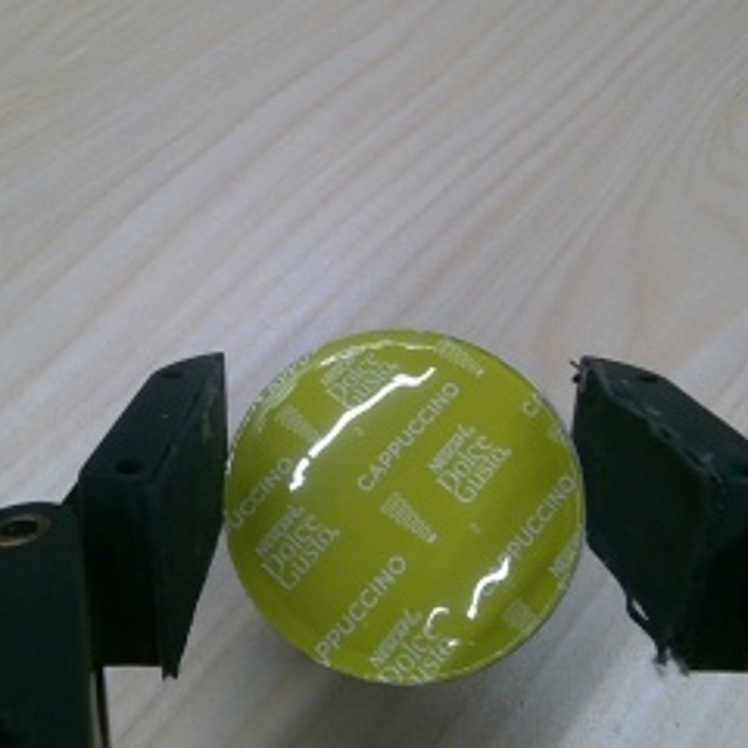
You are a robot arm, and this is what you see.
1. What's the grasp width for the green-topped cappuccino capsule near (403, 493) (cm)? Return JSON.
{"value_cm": 4.5}
